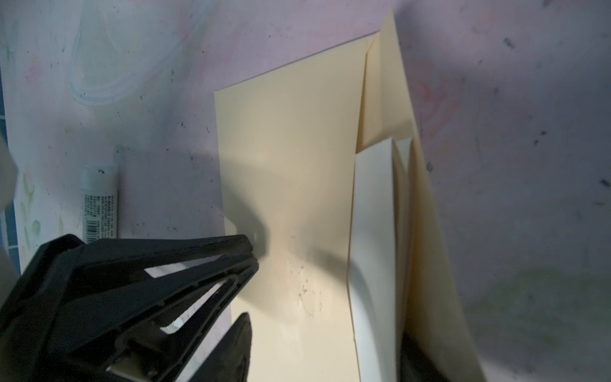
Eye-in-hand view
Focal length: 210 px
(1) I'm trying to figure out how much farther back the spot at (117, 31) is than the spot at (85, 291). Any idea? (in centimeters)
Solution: by 9.4 cm
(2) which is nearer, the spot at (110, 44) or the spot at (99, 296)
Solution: The spot at (99, 296), by the look of it.
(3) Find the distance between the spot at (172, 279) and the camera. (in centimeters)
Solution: Close to 10.3 cm.
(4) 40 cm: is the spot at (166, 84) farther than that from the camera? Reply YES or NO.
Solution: NO.
